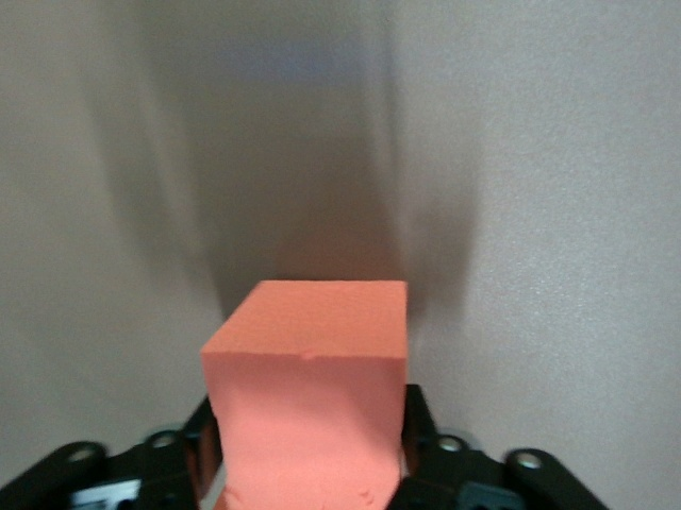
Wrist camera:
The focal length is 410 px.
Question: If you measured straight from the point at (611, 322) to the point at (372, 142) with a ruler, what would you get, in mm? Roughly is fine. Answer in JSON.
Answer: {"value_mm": 109}

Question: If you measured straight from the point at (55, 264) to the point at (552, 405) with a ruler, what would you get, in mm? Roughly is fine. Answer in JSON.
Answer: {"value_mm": 230}

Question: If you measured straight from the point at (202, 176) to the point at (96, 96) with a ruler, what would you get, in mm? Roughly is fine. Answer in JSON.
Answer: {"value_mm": 52}

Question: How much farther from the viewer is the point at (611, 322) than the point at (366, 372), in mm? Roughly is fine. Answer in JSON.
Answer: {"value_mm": 39}

